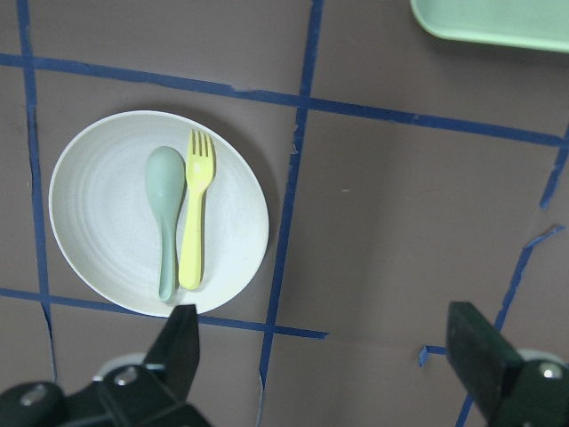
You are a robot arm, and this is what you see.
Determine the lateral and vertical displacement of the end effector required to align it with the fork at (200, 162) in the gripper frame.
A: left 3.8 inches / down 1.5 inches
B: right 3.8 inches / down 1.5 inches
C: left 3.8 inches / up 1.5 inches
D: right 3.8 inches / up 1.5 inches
C
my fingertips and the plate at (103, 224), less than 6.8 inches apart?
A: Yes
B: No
B
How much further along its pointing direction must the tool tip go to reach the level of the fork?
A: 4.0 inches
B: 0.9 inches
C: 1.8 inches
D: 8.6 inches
D
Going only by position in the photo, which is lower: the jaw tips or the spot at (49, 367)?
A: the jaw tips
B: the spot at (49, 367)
B
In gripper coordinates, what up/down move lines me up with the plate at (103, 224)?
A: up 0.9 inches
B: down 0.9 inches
B
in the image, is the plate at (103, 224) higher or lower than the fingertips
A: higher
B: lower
A
